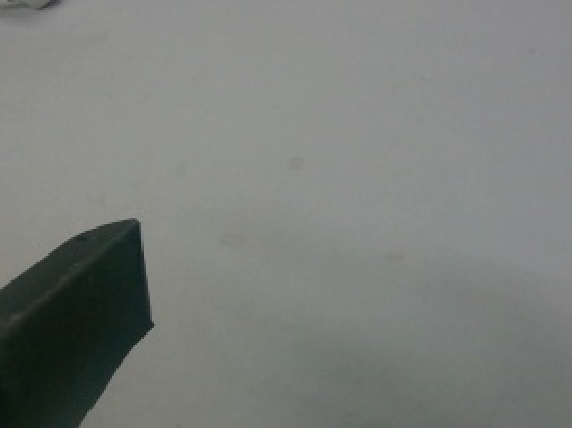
how far away is the point at (275, 67) from the camera in this shot
In cm, please. Just the number.
23.8
How far from the point at (558, 375) is the point at (340, 17) (cm)? Just the number.
21.7
What distance separates the point at (107, 52) from the camera (cm)? Just the number.
26.4
depth of the point at (161, 38) relative to the point at (543, 177), how much more
In cm, please. Just the number.
9.7
Camera-to-point at (340, 17) range (cm)? Just the number.
26.2
